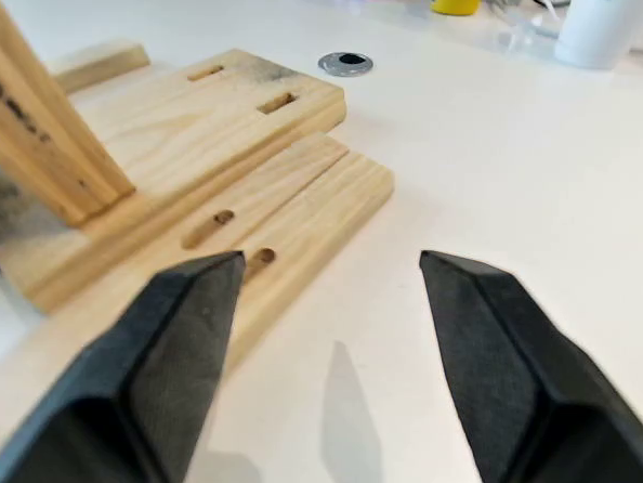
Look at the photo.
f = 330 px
Input: Ranking pixel <299, 325> and pixel <268, 208> by distance from the camera, which comes out farther?
Output: pixel <268, 208>
Input: what is distance of pixel <447, 369> to the camera
Answer in inches. Digits only.
Output: 3.2
Input: how far is it pixel <240, 184> to pixel <51, 255>
Answer in inches. Digits only.
Output: 3.7
Input: How far does pixel <346, 436> lie from the point of view of this shot in inches? Digits only.
Output: 4.7
Input: In terms of distance from the camera, does pixel <240, 184> exceed pixel <38, 154>? True or false?
Output: True
